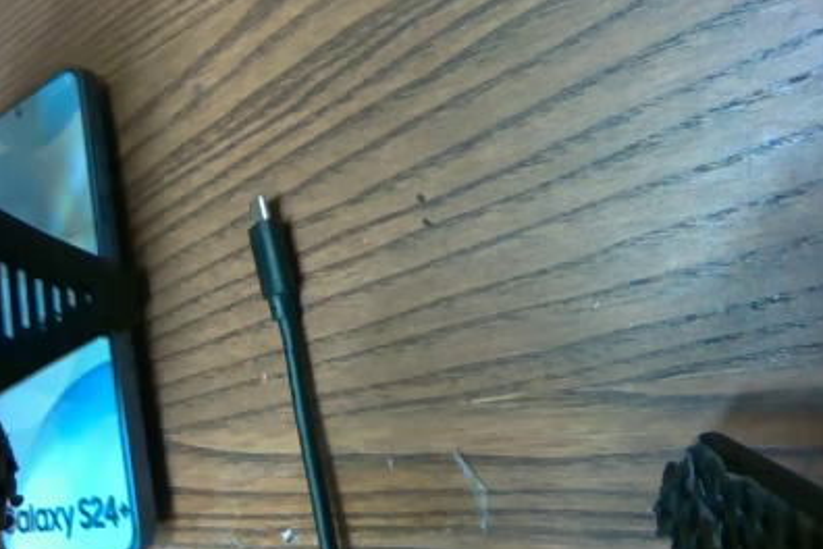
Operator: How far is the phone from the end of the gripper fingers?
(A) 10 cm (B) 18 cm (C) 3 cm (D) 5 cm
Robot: B
